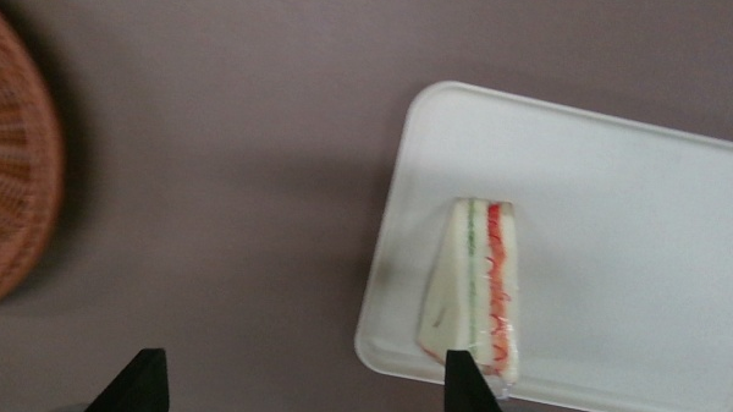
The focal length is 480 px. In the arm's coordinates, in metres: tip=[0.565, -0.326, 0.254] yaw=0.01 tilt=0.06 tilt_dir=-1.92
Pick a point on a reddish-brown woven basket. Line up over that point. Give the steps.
Reddish-brown woven basket: at (6, 146)
Spot straight below the gripper: (335, 200)
Error right in the image ≈ -0.267 m
Error up in the image ≈ 0.050 m
Image right, in the arm's axes = (cos(yaw), sin(yaw)) = (cos(0.01), sin(0.01)) = (1.000, 0.010)
Image up, in the arm's axes = (-sin(yaw), cos(yaw)) = (-0.010, 1.000)
Move = error right × image right + error up × image up = -0.267 × (1.000, 0.010) + 0.050 × (-0.010, 1.000) = (-0.268, 0.047) m
Target = tip + move = (0.565, -0.326) + (-0.268, 0.047) = (0.297, -0.279) m
Length of the move = √((-0.268)² + 0.047²) = 0.272 m
Lined up before the move (within 0.02 m)? 0.272 ≥ 0.02, so no
